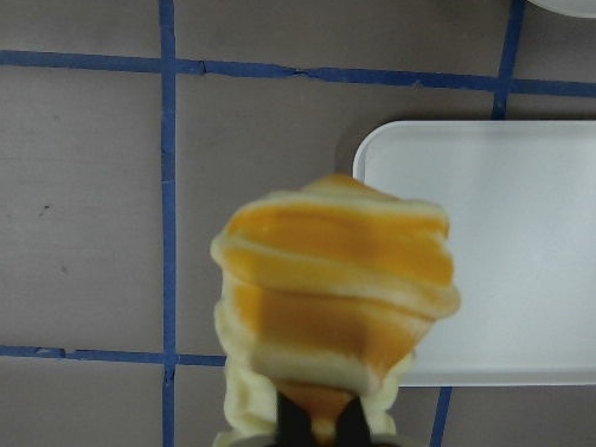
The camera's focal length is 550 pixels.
Depth comparison of the point at (545, 361) and the point at (61, 131): the farther is the point at (545, 361).
The point at (562, 318) sits 46.3 cm from the camera.
The point at (540, 337) lies at roughly 46.9 cm from the camera.
The distance from the camera to the point at (55, 416) is 48.1 cm.
The point at (415, 294) has a depth from the camera of 15.8 cm.
From the lens, the point at (488, 368) is about 47.7 cm away.
Taking depth into account, the point at (545, 361) and the point at (488, 368) are 4.8 cm apart.
